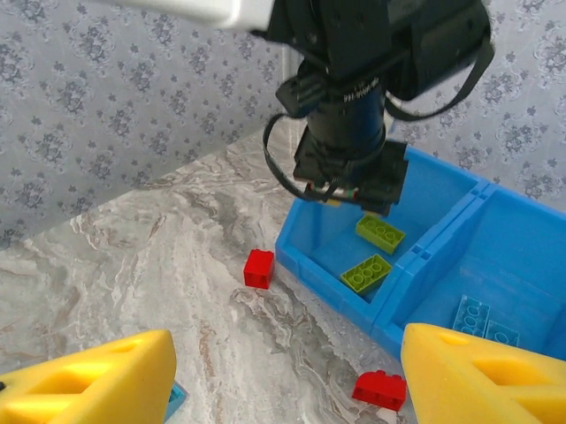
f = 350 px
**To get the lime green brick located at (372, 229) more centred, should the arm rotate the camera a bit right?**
yes

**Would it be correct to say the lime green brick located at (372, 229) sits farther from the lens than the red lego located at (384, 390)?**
yes

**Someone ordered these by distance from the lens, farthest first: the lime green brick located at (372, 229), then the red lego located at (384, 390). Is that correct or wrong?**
correct

